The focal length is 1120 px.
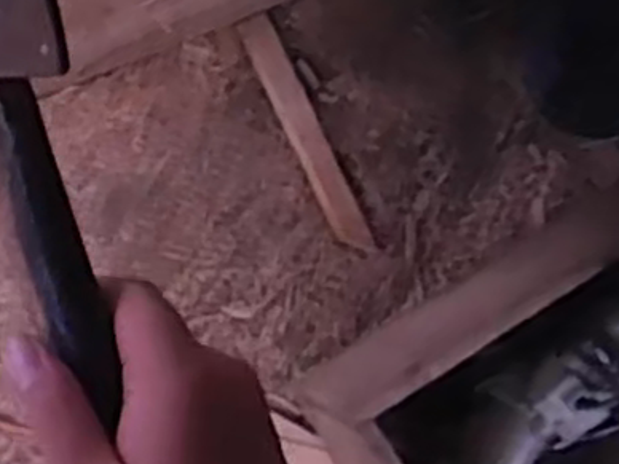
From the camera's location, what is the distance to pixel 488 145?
1525 millimetres

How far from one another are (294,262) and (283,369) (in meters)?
0.133

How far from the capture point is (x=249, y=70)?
141.5cm

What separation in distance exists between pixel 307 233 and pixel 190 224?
152mm

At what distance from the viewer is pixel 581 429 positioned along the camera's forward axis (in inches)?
46.75

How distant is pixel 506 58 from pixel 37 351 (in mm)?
1198

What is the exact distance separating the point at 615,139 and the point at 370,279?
399mm

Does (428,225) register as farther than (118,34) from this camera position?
Yes

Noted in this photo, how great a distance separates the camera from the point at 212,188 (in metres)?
1.380

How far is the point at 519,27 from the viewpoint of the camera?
4.838 feet

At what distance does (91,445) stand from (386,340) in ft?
3.195

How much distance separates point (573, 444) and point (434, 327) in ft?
0.590

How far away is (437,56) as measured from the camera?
4.928ft

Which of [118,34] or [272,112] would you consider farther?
[272,112]

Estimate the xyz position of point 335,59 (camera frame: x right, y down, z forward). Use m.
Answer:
(0.030, -0.221, 1.466)

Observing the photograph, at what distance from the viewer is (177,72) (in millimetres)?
1366

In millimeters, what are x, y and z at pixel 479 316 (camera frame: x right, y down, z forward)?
(174, 89, 1246)

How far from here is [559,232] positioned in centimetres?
139.1

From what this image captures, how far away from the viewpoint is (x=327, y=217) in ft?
4.712

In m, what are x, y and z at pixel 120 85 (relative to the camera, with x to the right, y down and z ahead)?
(-0.226, -0.177, 1.334)
